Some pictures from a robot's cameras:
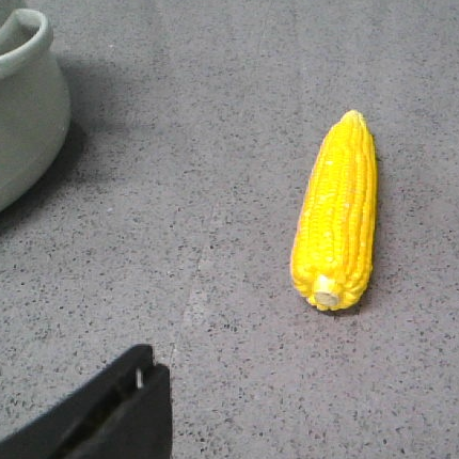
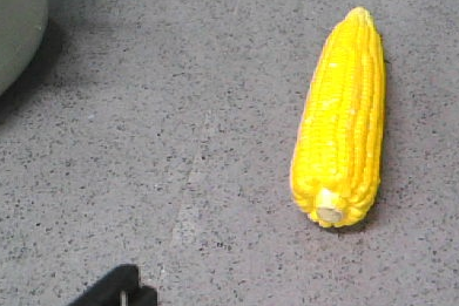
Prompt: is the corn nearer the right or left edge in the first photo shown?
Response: right

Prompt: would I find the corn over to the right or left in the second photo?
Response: right

